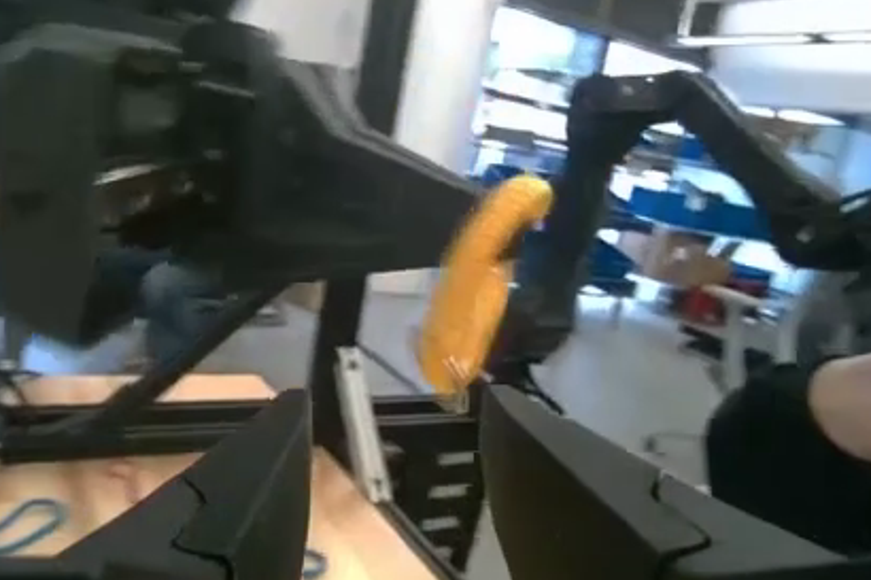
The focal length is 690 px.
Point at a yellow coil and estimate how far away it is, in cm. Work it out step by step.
Position in the image: (472, 290)
Opposite edges: (433, 384), (520, 177)
Span in pixels = sqrt((520 - 433)**2 + (384 - 177)**2) = 225 px
Physical span ~ 5.9 cm
Depth = focal length * physical span / span in pixels = 690 * 5.9 / 225 = 18.1 cm
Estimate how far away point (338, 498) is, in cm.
61.2
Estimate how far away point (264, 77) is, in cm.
16.0
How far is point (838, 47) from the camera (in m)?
4.402
